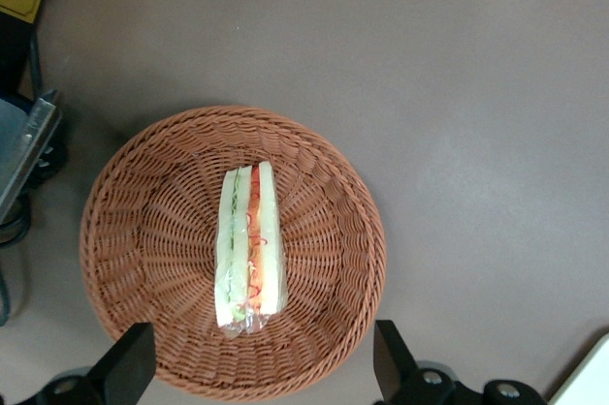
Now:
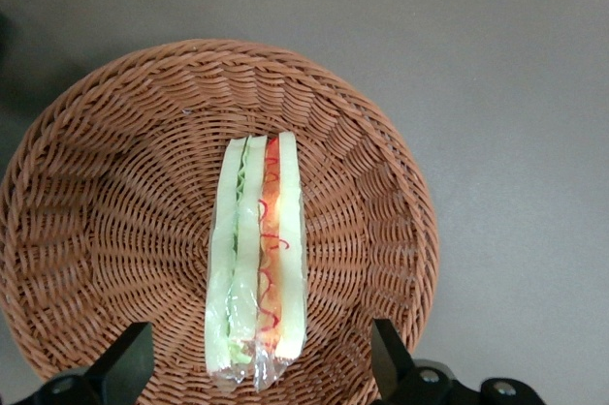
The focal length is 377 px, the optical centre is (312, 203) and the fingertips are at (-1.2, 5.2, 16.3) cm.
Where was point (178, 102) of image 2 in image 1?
[188, 149]
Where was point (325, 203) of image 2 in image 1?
[302, 208]
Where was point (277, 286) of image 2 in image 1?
[259, 269]
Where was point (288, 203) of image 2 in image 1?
[266, 213]
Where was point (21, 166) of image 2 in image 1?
[93, 208]
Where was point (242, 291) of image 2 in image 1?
[235, 273]
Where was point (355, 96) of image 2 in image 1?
[306, 132]
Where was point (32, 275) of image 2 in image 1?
[107, 280]
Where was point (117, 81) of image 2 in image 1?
[145, 144]
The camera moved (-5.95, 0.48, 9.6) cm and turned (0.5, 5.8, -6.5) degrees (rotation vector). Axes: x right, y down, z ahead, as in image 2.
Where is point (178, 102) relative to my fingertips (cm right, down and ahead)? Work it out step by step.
In image 1: (188, 149)
Lens distortion: small
Without the rotation = (188, 149) rotated by (-0.5, -5.8, 6.5) degrees = (152, 134)
Disparity in y = 134 - 102 = 32 px
Pixels from centre = 134 - 203 = -69 px
Depth = (focal length * move down - pixels from centre * move ahead) / disparity = (377 * 0.48 - (-69) * 9.6) / 32 = (180.96 - (-662.4)) / 32 = 843.36 / 32 = 26.4 cm
Right of the camera = (x - centre x) * depth / focal length = (178 - 312) * 26.4 / 377 = -9.4 cm
Down from the camera = (y - centre y) * depth / focal length = (102 - 203) * 26.4 / 377 = -7.1 cm
Offset = (right, down, depth) - fingertips = (-9.4, -7.1, 26.4) - (-1.2, 5.2, 16.3) = (-8.2, -12.3, 10.1) cm
Would the fingertips close on that exact spot? no
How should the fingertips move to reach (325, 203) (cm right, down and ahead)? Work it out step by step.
In image 1: (302, 208)
Lens distortion: small
Without the rotation = (302, 208) rotated by (-0.5, -5.8, 6.5) degrees = (263, 208)
Disparity in x = 263 - 325 = -62 px
Pixels from centre = 263 - 312 = -49 px
Depth = (focal length * move right - pixels from centre * move ahead) / disparity = (377 * (-5.95) - (-49) * 9.6) / (-62) = (-2243.15 - (-470.4)) / (-62) = -1772.75 / (-62) = 28.6 cm
Right of the camera = (x - centre x) * depth / focal length = (325 - 312) * 28.6 / 377 = 1.0 cm
Down from the camera = (y - centre y) * depth / focal length = (203 - 203) * 28.6 / 377 = 0.0 cm
Offset = (right, down, depth) - fingertips = (1.0, 0.0, 28.6) - (-1.2, 5.2, 16.3) = (2.2, -5.2, 12.3) cm
Would the fingertips close on that exact spot? no
